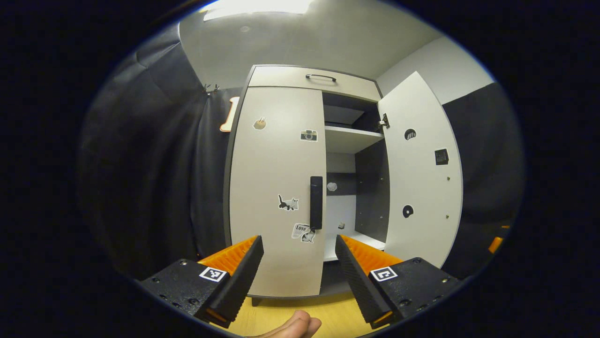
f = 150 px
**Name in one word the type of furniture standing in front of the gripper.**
Cabinet

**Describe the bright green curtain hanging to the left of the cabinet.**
The curtain to the left of the cabinet is black, not green.

**camera to the shelves located at [348, 138] distance pls**
500 millimeters

**Which is further off, the surface at [386, 144] or the surface at [311, 257]?**
the surface at [386, 144]

**Between the shelves located at [348, 138] and the surface at [353, 203], how far is it?**
362 millimeters

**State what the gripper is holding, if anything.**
Nothing.

**State how much farther from the camera the surface at [353, 203] is than the surface at [251, 157].**
311 millimeters

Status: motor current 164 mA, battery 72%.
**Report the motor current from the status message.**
The motor current is 164 mA.

